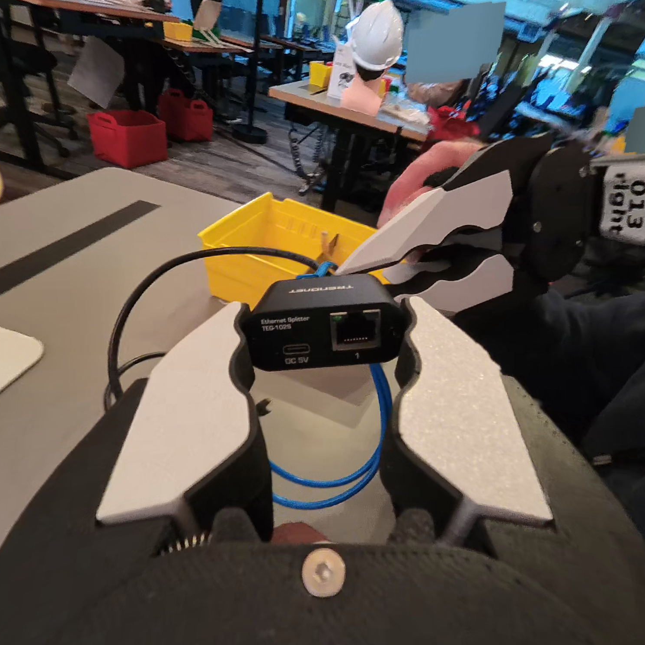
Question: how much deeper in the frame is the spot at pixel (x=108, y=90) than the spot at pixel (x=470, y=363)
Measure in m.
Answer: About 2.92m.

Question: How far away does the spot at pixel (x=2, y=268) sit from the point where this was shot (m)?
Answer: About 0.49m.

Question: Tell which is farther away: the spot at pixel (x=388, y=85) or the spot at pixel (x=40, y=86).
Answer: The spot at pixel (x=40, y=86).

